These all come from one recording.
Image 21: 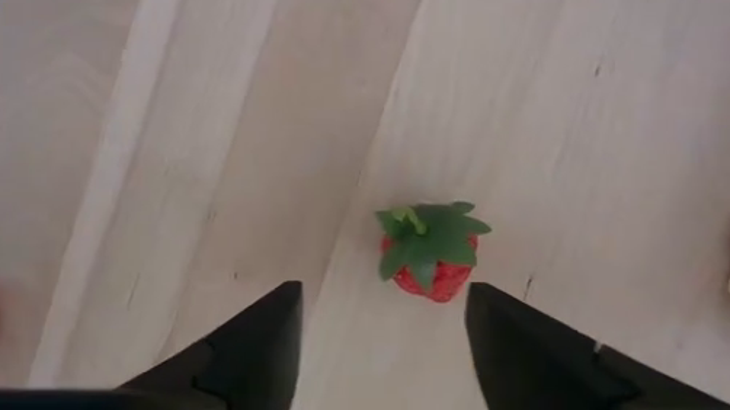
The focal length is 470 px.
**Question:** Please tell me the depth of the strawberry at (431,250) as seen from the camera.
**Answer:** 147 millimetres

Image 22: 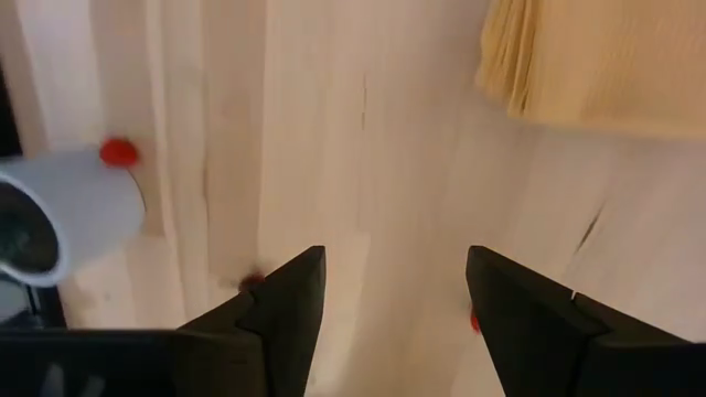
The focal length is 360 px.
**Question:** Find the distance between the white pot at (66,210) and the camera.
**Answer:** 241 millimetres

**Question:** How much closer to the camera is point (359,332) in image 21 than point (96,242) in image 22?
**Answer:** 94 millimetres

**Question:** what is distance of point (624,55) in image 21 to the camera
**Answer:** 174 millimetres

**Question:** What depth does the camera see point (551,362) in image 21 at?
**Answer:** 69 millimetres

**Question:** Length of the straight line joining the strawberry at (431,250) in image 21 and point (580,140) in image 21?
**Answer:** 74 millimetres

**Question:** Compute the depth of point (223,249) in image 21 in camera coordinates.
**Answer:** 168 millimetres

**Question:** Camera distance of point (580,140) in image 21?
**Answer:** 175 millimetres

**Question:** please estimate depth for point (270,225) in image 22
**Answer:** 288 millimetres

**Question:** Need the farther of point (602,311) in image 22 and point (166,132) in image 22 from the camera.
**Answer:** point (166,132) in image 22

